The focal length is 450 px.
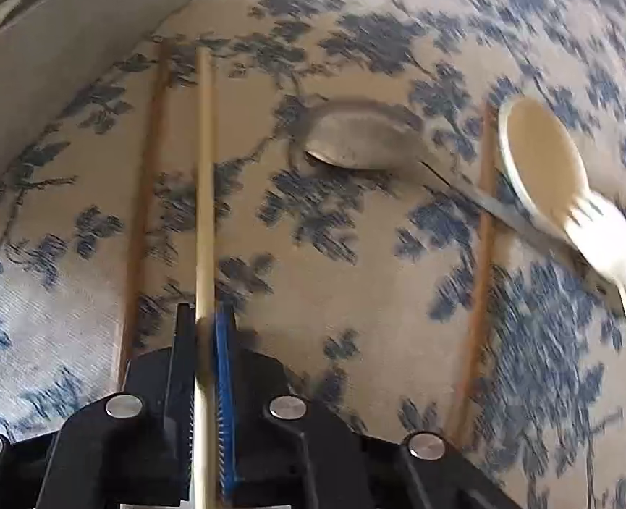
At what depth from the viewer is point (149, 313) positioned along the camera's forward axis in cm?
12.9

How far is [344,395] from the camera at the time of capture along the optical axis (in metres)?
0.127

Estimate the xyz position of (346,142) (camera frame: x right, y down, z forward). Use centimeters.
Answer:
(1.4, -4.4, 17.6)

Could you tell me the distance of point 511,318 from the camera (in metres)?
0.148

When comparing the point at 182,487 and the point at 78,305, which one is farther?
the point at 78,305

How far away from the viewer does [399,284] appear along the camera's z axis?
0.486ft

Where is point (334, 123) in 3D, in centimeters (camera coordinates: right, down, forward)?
(1.0, -5.4, 18.1)

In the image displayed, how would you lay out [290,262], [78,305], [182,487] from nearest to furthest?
[182,487] → [78,305] → [290,262]

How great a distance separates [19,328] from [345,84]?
0.169 m

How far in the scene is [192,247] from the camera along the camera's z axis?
0.143 metres

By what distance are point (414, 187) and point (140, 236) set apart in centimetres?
10.4

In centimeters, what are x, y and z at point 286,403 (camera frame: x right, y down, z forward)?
(-0.4, 2.9, 8.3)

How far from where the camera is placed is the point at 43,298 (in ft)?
0.407

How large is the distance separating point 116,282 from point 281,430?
0.083 metres

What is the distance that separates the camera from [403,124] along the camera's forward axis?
0.616ft

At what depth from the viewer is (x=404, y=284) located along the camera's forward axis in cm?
14.9

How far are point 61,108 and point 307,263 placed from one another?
124 millimetres

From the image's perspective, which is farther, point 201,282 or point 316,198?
point 316,198

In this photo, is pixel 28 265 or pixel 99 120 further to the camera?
pixel 99 120

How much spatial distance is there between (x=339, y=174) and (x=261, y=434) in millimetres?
112

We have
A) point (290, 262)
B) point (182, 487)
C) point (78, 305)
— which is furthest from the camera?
point (290, 262)

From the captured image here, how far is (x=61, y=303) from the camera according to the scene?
0.409ft
